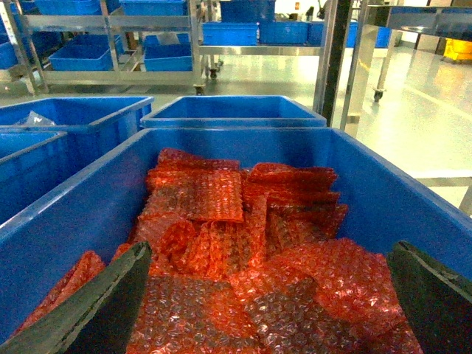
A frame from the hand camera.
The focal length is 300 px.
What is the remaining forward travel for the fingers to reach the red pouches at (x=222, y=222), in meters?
0.229
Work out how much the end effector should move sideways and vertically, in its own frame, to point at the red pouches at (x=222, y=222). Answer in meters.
left 0.036; down 0.165
